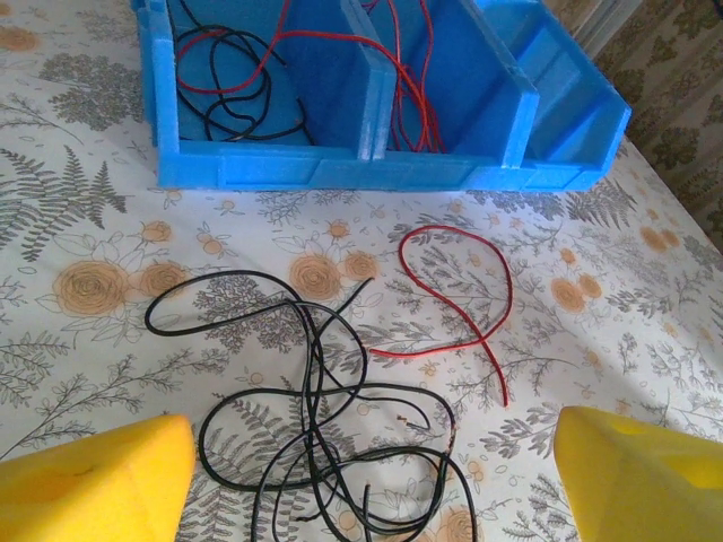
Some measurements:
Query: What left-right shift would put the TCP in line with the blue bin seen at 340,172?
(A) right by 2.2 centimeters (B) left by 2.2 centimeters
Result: B
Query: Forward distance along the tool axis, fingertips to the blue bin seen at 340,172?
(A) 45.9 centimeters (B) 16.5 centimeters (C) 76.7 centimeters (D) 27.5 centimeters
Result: D
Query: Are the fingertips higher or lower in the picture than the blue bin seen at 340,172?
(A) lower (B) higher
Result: A
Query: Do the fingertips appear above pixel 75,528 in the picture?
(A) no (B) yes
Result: B
